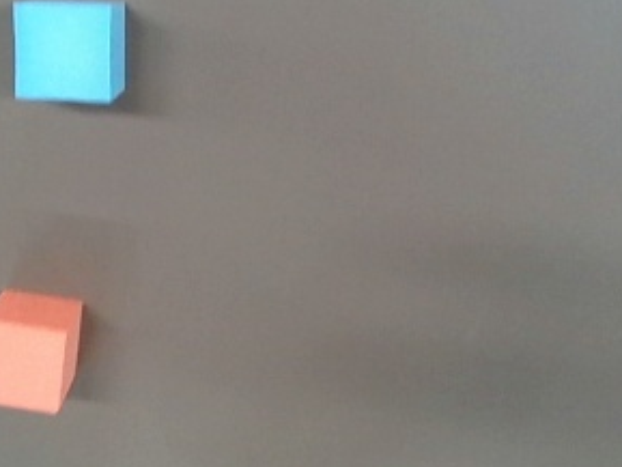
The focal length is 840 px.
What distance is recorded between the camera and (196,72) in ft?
1.885

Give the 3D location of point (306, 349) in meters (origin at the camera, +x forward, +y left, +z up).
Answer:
(0.643, 0.004, -0.088)

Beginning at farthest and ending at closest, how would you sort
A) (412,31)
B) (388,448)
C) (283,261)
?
(388,448), (283,261), (412,31)

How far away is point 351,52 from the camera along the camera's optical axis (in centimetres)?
58.0

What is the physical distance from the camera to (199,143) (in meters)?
0.590

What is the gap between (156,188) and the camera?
59.7 centimetres

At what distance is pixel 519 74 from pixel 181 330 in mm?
308

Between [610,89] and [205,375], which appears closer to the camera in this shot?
[610,89]

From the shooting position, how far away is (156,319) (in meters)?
0.626

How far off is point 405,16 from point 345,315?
8.79 inches

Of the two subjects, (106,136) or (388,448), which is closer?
(106,136)

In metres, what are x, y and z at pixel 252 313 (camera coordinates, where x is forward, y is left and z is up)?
(0.630, 0.045, -0.060)

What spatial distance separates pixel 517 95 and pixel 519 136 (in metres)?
0.030

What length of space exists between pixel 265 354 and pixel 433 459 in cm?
16.3

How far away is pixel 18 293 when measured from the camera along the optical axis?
60.9cm

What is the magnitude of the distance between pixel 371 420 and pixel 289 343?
0.306 ft

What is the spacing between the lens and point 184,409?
0.650 m

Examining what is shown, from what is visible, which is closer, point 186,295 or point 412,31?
point 412,31

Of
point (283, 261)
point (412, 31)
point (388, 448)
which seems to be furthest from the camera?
point (388, 448)

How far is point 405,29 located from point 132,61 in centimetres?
19.1

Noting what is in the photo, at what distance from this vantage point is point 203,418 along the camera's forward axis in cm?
65.4

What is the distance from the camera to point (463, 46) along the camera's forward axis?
1.919 feet

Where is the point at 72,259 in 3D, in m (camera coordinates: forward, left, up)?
(0.607, 0.178, -0.019)
